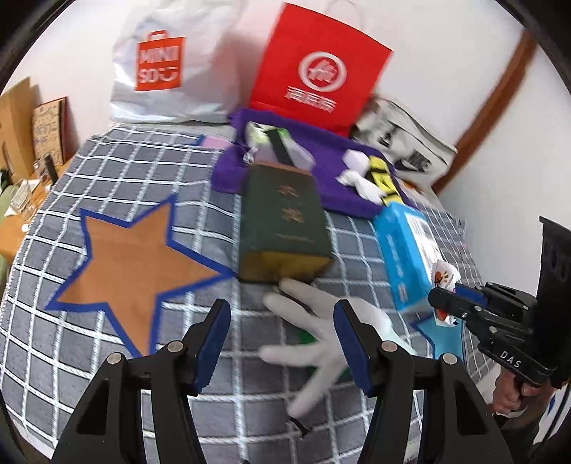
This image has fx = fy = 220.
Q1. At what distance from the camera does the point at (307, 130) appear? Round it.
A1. The camera is separated from the point at (307, 130) by 40 cm.

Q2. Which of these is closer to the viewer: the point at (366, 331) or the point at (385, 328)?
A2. In the comparison between the point at (366, 331) and the point at (385, 328), the closer to the camera is the point at (366, 331).

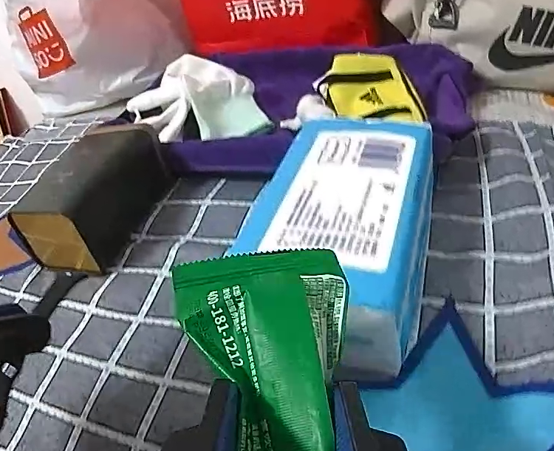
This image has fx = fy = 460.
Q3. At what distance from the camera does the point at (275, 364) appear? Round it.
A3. The camera is separated from the point at (275, 364) by 12 cm.

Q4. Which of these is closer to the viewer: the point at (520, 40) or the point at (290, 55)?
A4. In the comparison between the point at (520, 40) and the point at (290, 55), the closer to the camera is the point at (520, 40).

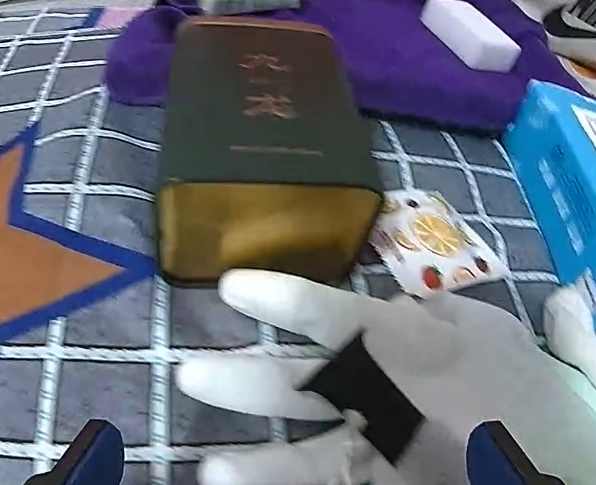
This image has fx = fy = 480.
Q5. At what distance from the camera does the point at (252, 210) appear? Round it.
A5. The camera is separated from the point at (252, 210) by 16 cm.

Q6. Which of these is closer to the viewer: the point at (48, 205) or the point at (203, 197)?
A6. In the comparison between the point at (48, 205) and the point at (203, 197), the closer to the camera is the point at (203, 197).

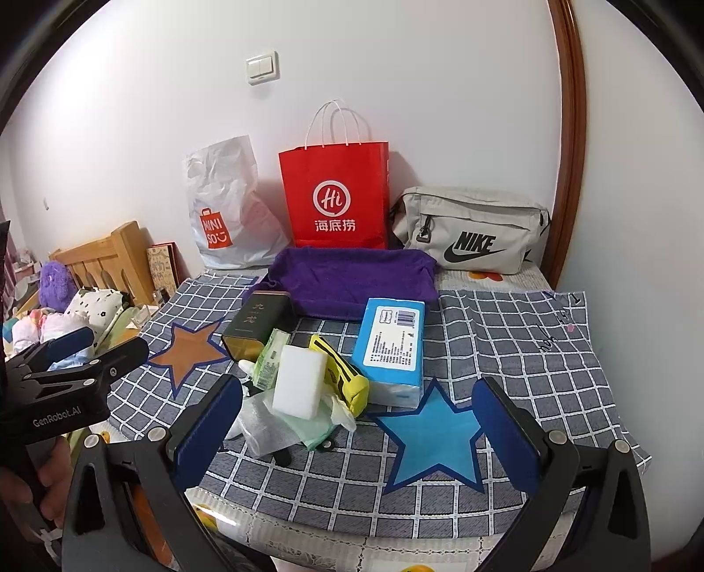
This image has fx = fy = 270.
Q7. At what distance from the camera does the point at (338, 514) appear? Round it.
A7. The camera is separated from the point at (338, 514) by 22 cm.

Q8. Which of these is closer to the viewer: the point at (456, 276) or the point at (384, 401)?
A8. In the comparison between the point at (456, 276) and the point at (384, 401), the closer to the camera is the point at (384, 401).

